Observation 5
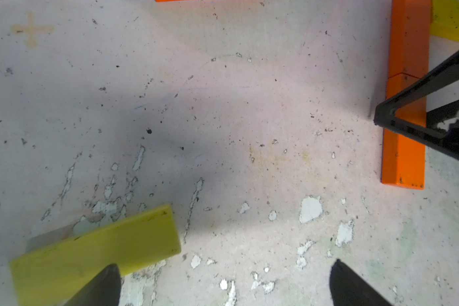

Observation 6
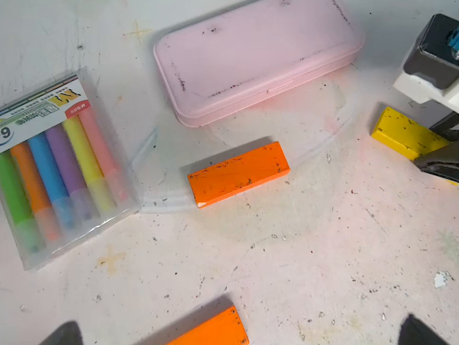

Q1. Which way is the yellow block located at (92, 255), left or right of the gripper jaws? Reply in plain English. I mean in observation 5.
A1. The yellow block located at (92, 255)? left.

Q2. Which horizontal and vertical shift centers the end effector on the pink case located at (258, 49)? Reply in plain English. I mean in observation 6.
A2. The move is 17 mm right and 21 mm up.

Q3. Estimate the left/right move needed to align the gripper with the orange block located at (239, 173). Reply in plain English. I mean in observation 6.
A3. 1 mm left to line up with the orange block located at (239, 173).

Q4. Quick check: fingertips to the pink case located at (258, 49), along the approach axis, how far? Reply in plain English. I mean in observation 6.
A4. 250 mm from the fingertips.

